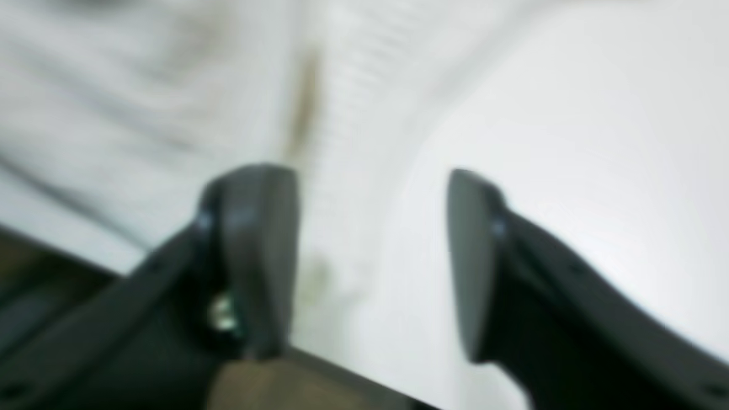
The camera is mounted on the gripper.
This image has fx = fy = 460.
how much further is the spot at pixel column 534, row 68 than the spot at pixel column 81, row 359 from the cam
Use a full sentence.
The spot at pixel column 534, row 68 is farther from the camera than the spot at pixel column 81, row 359 by 8.6 centimeters.
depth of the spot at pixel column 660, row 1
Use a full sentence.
The camera is separated from the spot at pixel column 660, row 1 by 14.3 centimeters.
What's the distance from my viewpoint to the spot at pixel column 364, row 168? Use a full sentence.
The camera is separated from the spot at pixel column 364, row 168 by 15.0 centimeters.
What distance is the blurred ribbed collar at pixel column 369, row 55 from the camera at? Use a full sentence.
The z-distance from the camera to the blurred ribbed collar at pixel column 369, row 55 is 14.0 centimeters.
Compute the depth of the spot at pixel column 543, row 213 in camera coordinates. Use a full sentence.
The distance between the lens and the spot at pixel column 543, row 213 is 15.8 centimeters.
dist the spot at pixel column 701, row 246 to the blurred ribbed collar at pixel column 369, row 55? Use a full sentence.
Measured point to point, the spot at pixel column 701, row 246 and the blurred ribbed collar at pixel column 369, row 55 are 13.8 centimeters apart.
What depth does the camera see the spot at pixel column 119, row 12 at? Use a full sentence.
The spot at pixel column 119, row 12 appears at a camera distance of 13.5 centimeters.
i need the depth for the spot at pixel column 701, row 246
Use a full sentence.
In camera coordinates, the spot at pixel column 701, row 246 has a depth of 16.6 centimeters.
